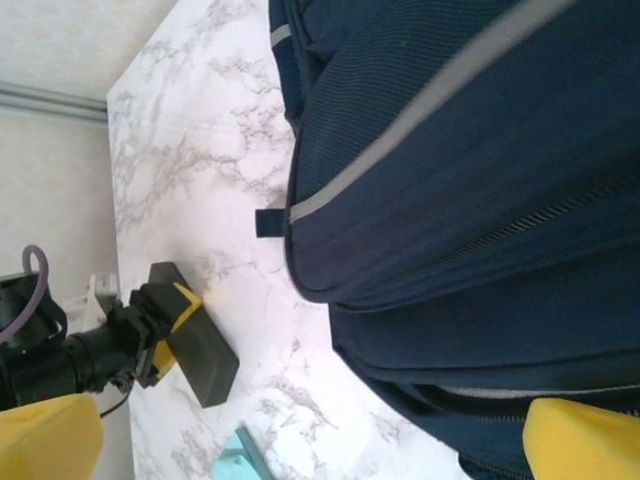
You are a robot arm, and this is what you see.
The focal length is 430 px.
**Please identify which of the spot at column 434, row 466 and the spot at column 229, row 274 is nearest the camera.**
spot at column 434, row 466

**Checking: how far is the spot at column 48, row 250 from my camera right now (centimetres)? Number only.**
72.5

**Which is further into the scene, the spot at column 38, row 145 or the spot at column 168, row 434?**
spot at column 38, row 145

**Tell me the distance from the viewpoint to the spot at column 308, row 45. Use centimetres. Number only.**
27.8

